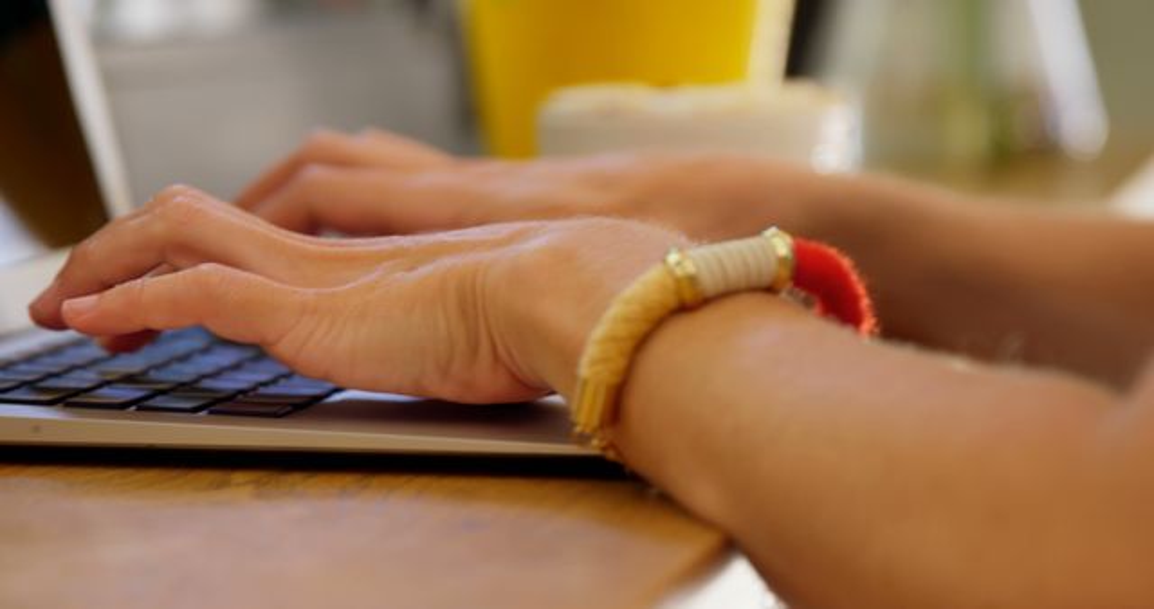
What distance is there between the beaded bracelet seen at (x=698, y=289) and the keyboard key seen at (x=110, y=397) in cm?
Roughly 14.9 cm.
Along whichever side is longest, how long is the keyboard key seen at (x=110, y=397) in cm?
Roughly 2.1 cm.
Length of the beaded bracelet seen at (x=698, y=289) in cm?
Roughly 6.1 cm.
